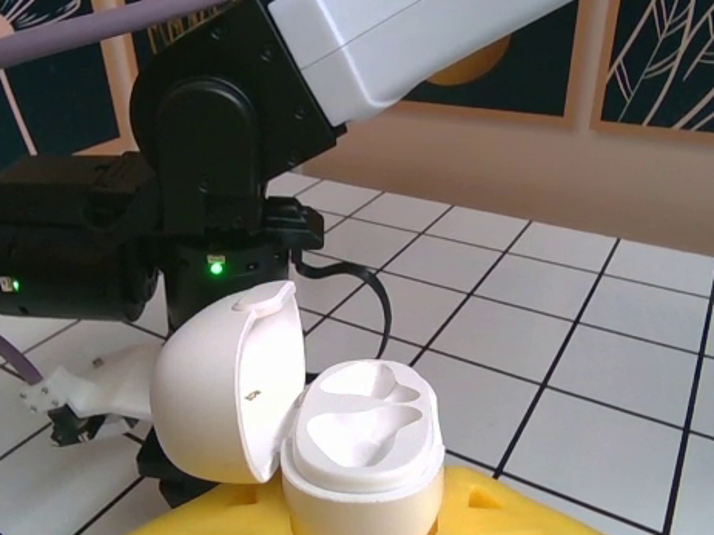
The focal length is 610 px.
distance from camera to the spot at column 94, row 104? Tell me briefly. The spot at column 94, row 104 appears at a camera distance of 66.2 cm.
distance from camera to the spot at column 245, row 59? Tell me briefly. The spot at column 245, row 59 appears at a camera distance of 20.7 cm.
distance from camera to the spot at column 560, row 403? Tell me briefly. The spot at column 560, row 403 appears at a camera distance of 45.1 cm.
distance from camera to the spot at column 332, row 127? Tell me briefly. The spot at column 332, row 127 appears at a camera distance of 22.3 cm.
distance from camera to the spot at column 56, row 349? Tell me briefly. The spot at column 56, row 349 appears at a camera distance of 52.5 cm.
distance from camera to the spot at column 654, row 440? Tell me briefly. The spot at column 654, row 440 appears at a camera distance of 41.6 cm.
